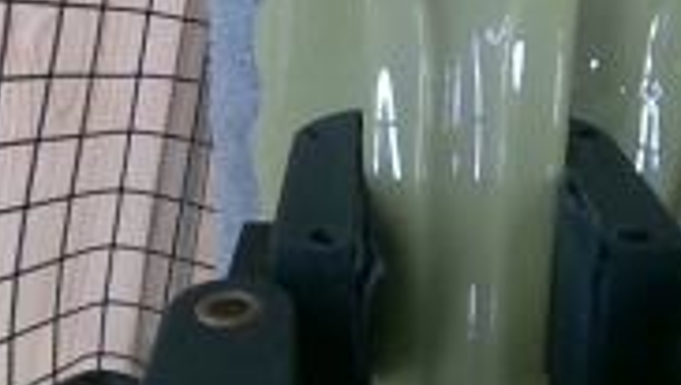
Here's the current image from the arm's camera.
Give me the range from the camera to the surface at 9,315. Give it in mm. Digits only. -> 191
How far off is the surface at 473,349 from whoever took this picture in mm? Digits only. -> 85
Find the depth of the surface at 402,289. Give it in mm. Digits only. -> 86
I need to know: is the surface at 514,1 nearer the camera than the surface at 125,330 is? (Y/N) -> Y
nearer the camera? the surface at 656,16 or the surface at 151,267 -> surface at 656,16
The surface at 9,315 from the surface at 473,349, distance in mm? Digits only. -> 140
